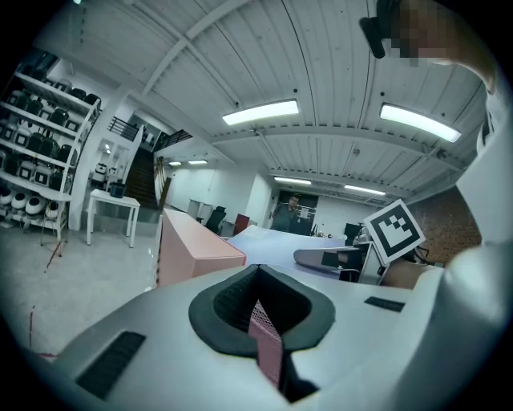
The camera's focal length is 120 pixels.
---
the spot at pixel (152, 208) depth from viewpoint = 12.0 ft
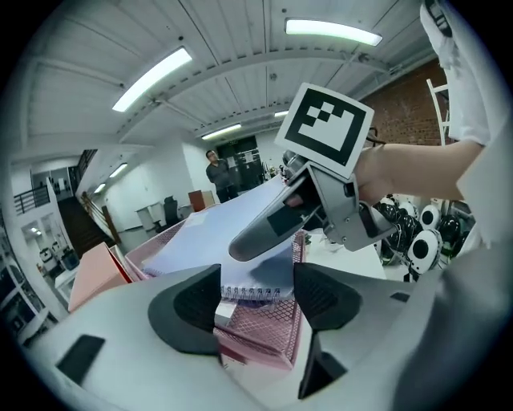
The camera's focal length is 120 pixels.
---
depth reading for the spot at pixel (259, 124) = 12.6 ft
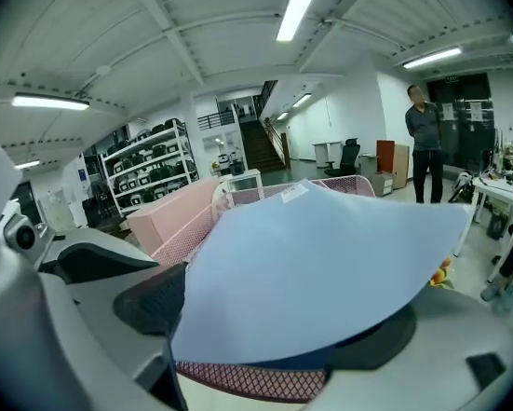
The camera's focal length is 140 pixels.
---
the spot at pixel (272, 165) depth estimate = 16.5 ft
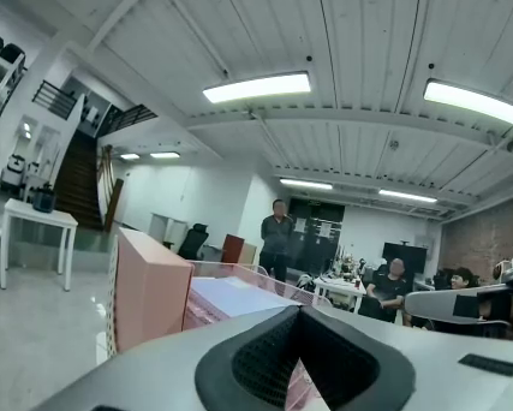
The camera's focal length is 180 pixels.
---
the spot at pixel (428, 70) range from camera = 3.3 ft
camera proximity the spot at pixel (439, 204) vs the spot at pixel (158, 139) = the spot at pixel (439, 204)
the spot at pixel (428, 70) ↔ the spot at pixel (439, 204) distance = 12.3 ft
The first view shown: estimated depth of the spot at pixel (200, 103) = 6.2 ft
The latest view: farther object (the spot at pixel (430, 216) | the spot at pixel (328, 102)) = the spot at pixel (430, 216)
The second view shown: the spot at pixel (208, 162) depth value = 13.4 ft
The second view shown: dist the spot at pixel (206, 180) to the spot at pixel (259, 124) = 8.9 ft
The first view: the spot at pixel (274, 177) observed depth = 13.2 ft
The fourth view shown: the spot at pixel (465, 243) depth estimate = 7.5 ft
